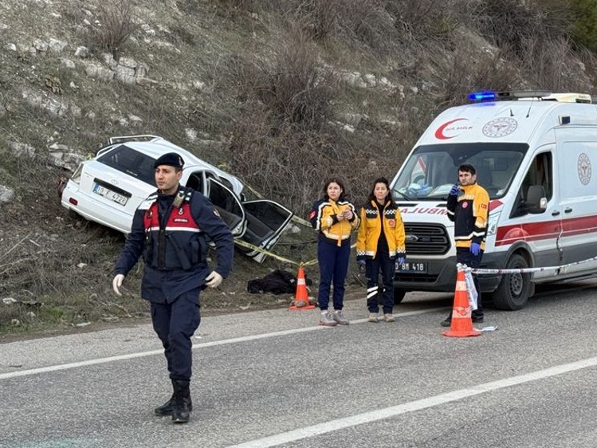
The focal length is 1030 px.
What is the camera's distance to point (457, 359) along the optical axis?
9.55 metres

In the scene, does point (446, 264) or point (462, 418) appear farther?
point (446, 264)

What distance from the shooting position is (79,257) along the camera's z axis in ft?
50.3

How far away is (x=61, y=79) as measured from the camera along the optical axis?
65.8 feet

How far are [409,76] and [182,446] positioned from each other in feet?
74.4

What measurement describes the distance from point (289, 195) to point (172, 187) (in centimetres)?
1313

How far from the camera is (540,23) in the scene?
34.9 metres

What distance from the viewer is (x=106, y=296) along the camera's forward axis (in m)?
14.2

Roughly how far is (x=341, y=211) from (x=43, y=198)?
6668mm

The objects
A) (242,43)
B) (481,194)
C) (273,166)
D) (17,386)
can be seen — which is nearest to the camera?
(17,386)

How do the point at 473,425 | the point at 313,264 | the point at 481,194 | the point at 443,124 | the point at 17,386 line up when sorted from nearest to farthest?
the point at 473,425 < the point at 17,386 < the point at 481,194 < the point at 443,124 < the point at 313,264

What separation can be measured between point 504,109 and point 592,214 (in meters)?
2.06

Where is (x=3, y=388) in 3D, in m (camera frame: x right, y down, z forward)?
(-2.36, 1.32, 8.46)

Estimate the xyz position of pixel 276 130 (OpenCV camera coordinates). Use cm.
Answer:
(-45, -197, 2169)

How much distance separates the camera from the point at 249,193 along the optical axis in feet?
63.0

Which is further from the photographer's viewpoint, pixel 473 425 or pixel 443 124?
pixel 443 124

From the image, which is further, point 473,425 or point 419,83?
point 419,83

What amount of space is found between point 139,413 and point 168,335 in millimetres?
714

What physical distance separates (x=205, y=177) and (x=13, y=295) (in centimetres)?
412

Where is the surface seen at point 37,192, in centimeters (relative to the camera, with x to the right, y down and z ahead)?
(-418, -51, 1685)

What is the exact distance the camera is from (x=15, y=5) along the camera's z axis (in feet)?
71.0

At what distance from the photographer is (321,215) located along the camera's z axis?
1194cm

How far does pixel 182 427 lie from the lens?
700 centimetres
